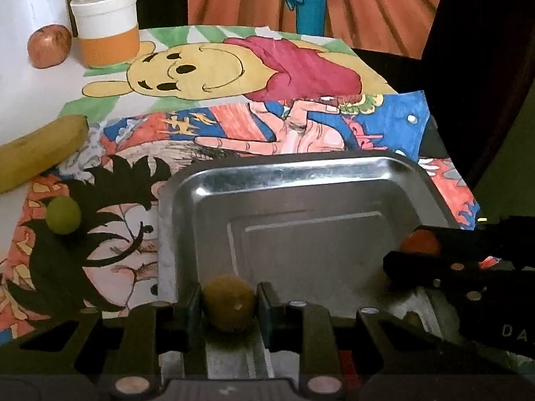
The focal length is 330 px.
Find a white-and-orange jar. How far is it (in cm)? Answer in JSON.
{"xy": [104, 9], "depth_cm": 31.2}
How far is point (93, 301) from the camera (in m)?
0.175
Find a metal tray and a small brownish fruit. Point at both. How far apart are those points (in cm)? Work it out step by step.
Metal tray: pixel (312, 224), depth ~ 21.6 cm
Small brownish fruit: pixel (229, 298), depth ~ 13.9 cm
Gap across the image ~ 6.3 cm
Depth gap = 21.6 - 13.9 = 7.7 cm
Total distance = sqrt(gap across the image**2 + depth gap**2) = sqrt(6.3**2 + 7.7**2) = 9.9 cm
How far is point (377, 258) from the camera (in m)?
0.198
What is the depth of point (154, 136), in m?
0.268
